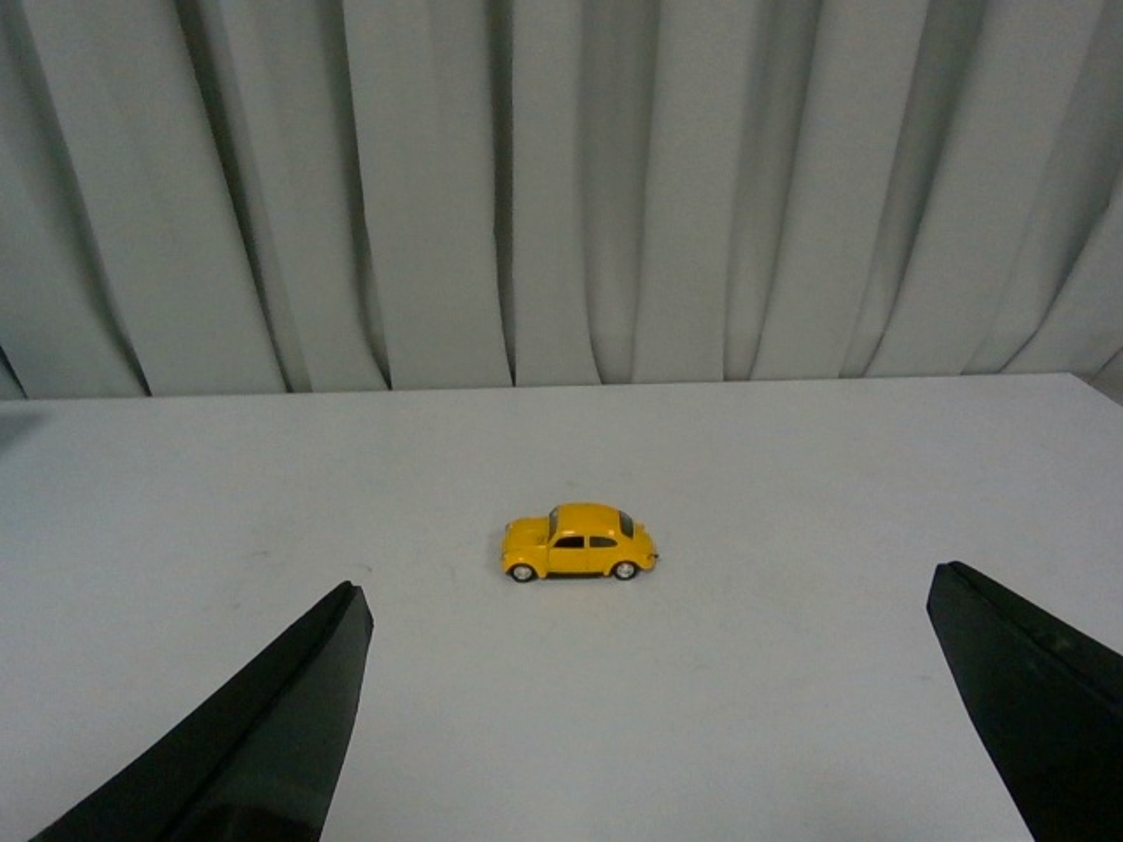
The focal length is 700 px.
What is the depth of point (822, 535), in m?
0.525
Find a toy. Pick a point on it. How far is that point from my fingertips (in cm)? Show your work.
Where the fingertips would meet: at (616, 586), depth ≈ 10.0 cm
Toy: at (586, 539), depth ≈ 45.8 cm
Forward = object depth − fingertip depth = 45.8 − 10.0 = 35.8 cm
Right of the fingertips ≈ 0.8 cm
Down from the fingertips ≈ 4.9 cm
Straight-line distance = √(forward² + right² + down²) = √(35.8² + 0.8² + 4.9²) = 36.1 cm
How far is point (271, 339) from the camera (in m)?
0.657
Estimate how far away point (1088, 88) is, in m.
0.552
